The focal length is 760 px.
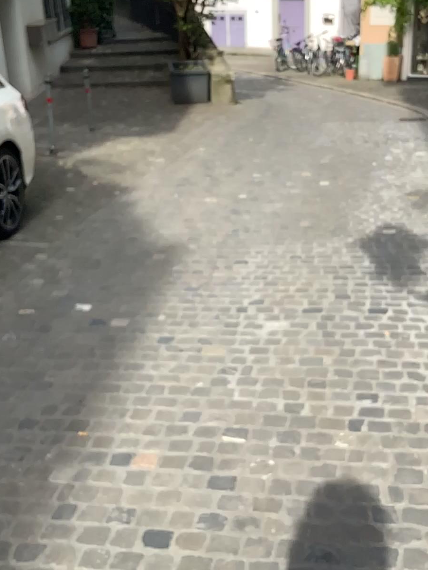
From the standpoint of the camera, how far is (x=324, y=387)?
3190 mm

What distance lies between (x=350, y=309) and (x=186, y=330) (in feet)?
2.82

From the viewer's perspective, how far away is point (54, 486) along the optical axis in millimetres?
2611

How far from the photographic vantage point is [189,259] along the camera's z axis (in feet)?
16.1

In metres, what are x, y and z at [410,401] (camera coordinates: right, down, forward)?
(0.78, 0.46, 3.03)

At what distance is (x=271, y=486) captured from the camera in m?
2.56

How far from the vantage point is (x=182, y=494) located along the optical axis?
2545 millimetres

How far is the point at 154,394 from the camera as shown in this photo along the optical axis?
10.5 ft

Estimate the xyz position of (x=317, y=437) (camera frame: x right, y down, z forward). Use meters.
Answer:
(0.38, 0.56, 2.83)

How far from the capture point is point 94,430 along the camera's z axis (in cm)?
296

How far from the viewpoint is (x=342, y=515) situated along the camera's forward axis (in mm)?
2392

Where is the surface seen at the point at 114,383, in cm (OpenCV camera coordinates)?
(-43, 43, 332)

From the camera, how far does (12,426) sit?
9.87 ft
